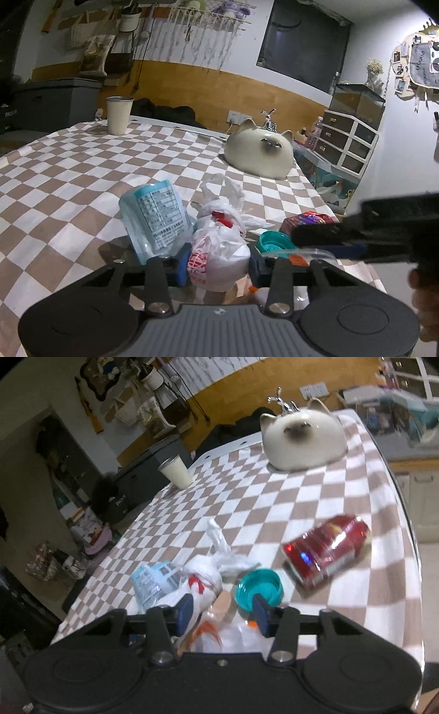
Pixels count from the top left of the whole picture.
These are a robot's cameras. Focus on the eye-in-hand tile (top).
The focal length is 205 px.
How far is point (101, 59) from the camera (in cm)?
104.6
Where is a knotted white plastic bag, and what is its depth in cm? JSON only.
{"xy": [220, 247], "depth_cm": 12.3}
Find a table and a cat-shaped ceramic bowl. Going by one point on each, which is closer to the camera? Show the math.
Table: pixel (82, 170), depth ≈ 29.6 cm
Cat-shaped ceramic bowl: pixel (260, 153), depth ≈ 45.0 cm
Depths: 29.6 < 45.0
Closer to the camera: table
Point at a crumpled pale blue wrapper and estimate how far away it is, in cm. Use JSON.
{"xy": [157, 219], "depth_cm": 16.1}
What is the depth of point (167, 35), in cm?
107.9
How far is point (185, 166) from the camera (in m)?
0.409
